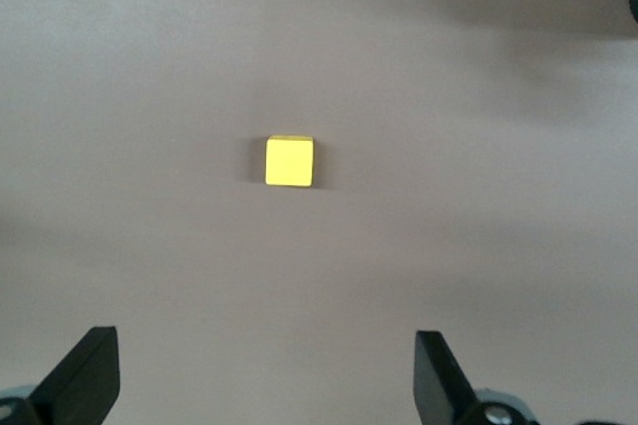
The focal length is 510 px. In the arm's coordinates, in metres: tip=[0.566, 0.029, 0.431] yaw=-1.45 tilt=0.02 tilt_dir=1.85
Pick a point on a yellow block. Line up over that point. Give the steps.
Yellow block: pixel (288, 151)
Where the gripper would land: (299, 172)
Offset right in the picture ≈ -0.011 m
Offset up in the picture ≈ 0.023 m
Picture right, in the arm's axes = (cos(yaw), sin(yaw)) = (cos(-1.45), sin(-1.45)) = (0.121, -0.993)
Picture up, in the arm's axes = (-sin(yaw), cos(yaw)) = (0.993, 0.121)
Move = offset right × picture right + offset up × picture up = -0.011 × (0.121, -0.993) + 0.023 × (0.993, 0.121) = (0.022, 0.014) m
Target = tip + move = (0.566, 0.029) + (0.022, 0.014) = (0.588, 0.043) m
Length of the move = √(0.022² + 0.014²) = 0.026 m
Lined up already (within 0.02 m)? 0.026 ≥ 0.02, so no
